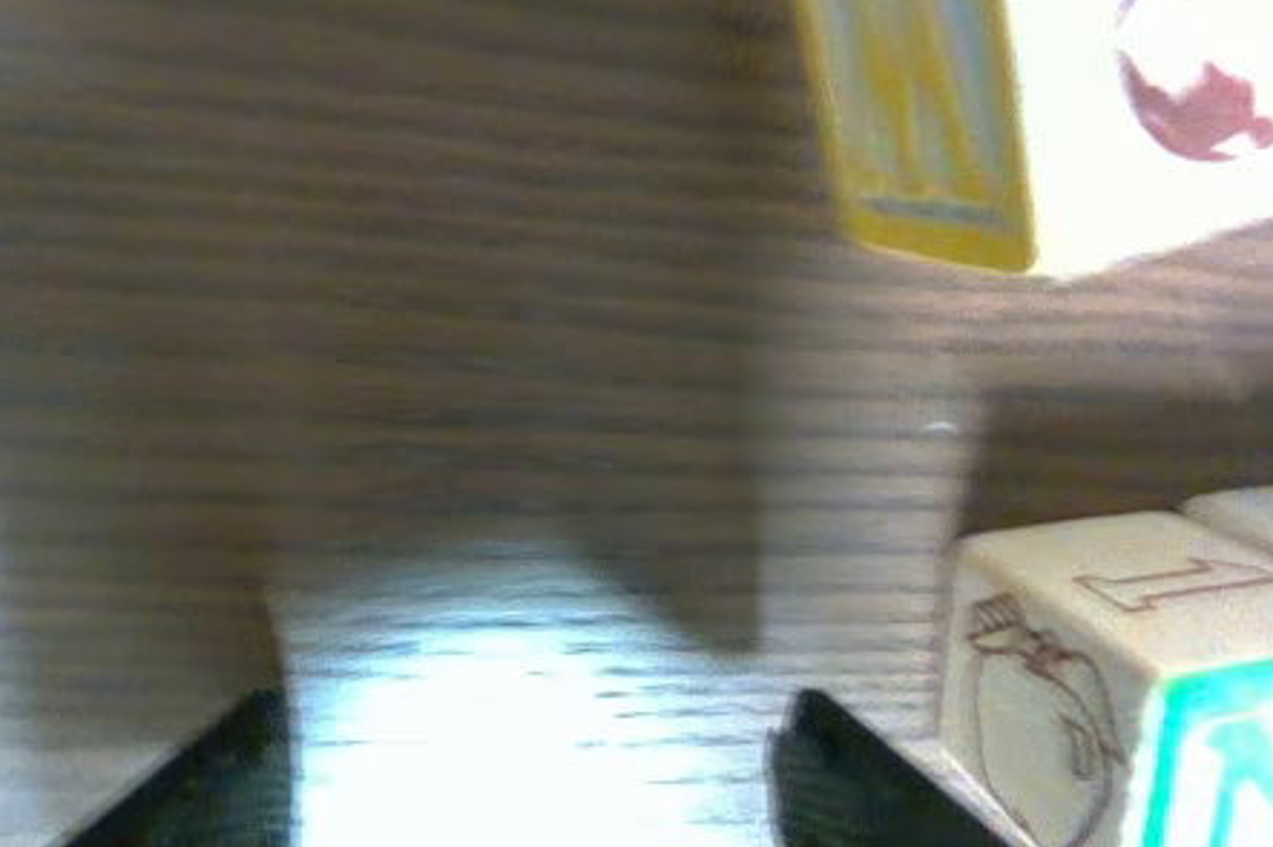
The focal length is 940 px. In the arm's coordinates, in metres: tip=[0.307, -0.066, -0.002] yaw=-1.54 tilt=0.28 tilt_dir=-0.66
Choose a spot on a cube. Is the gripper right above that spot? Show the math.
Cube: at (1188, 690)
Going straight down, the gripper lands at: (506, 707)
Offset right in the image ~ 0.054 m
Offset up in the image ~ 0.014 m
Image right, in the arm's axes = (cos(yaw), sin(yaw)) = (cos(-1.54), sin(-1.54)) = (0.031, -1.000)
Image up, in the arm's axes = (-sin(yaw), cos(yaw)) = (1.000, 0.031)
Move = offset right * image right + offset up * image up = 0.054 * (0.031, -1.000) + 0.014 * (1.000, 0.031) = (0.016, -0.054) m
New position = tip + move = (0.307, -0.066) + (0.016, -0.054) = (0.323, -0.120) m
Length of the move = sqrt(0.016**2 + (-0.054)**2) = 0.056 m
Lined up (within 0.02 m)? 0.056 >= 0.02, so no
